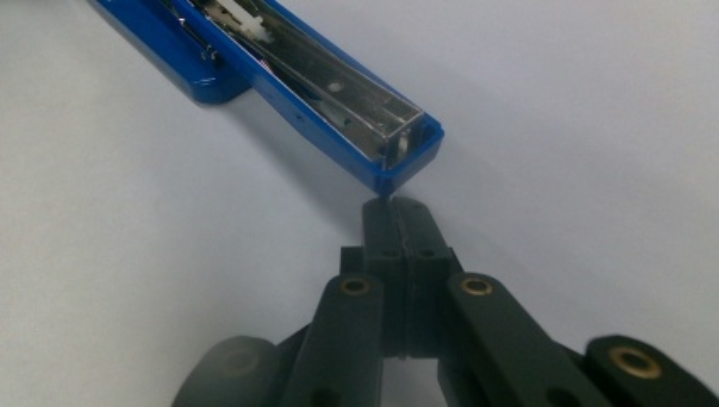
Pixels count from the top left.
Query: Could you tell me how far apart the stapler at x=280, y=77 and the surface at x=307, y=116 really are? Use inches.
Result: Looks like 0.7 in.
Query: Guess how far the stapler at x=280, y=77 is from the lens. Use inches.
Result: Its depth is about 4.4 in.
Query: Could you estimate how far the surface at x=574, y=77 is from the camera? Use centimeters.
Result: Roughly 15.8 cm from the viewpoint.
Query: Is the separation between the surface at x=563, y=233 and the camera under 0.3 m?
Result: Yes.
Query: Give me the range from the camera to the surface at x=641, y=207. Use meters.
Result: Maybe 0.130 m.
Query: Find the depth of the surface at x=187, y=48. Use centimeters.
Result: Roughly 14.4 cm.
